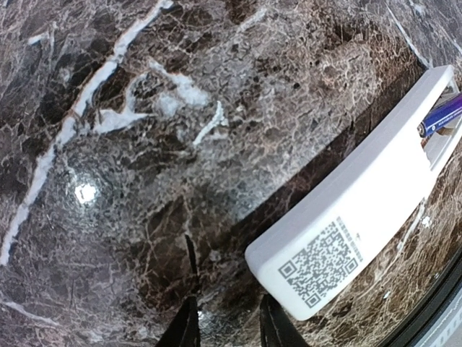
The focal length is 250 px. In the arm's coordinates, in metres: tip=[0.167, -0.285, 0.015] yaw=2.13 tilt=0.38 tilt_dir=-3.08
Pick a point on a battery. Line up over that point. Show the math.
Battery: at (435, 121)
Going straight down, the gripper lands at: (228, 299)
Offset right in the picture ≈ 0.095 m
Offset up in the picture ≈ 0.078 m
Picture right, in the arm's axes = (cos(yaw), sin(yaw)) = (cos(2.13), sin(2.13)) = (-0.531, 0.848)
Picture up, in the arm's axes = (-sin(yaw), cos(yaw)) = (-0.848, -0.531)
Move = offset right × picture right + offset up × picture up = 0.095 × (-0.531, 0.848) + 0.078 × (-0.848, -0.531) = (-0.117, 0.039) m
New position = tip + move = (0.167, -0.285) + (-0.117, 0.039) = (0.050, -0.246) m
Length of the move = √((-0.117)² + 0.039²) = 0.123 m
Lined up before moving (within 0.02 m)? 0.123 ≥ 0.02, so no
